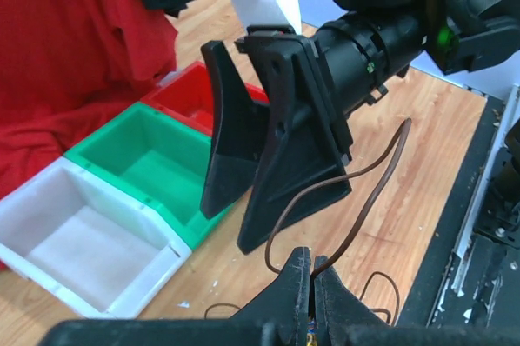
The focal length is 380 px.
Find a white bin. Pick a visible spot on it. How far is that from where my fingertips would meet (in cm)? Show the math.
Where the fingertips would meet: pixel (311, 259), depth ≈ 14.9 cm
White bin: pixel (75, 235), depth ≈ 46.0 cm
Ahead = object depth - fingertip depth = 46.0 - 14.9 = 31.1 cm
Right of the fingertips ≈ -29.4 cm
Down from the fingertips ≈ 1.0 cm
Total distance = √(ahead² + right² + down²) = √(31.1² + (-29.4)² + 1.0²) = 42.8 cm
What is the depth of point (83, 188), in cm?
44.3
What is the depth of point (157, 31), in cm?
39.4
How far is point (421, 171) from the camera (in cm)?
59.9
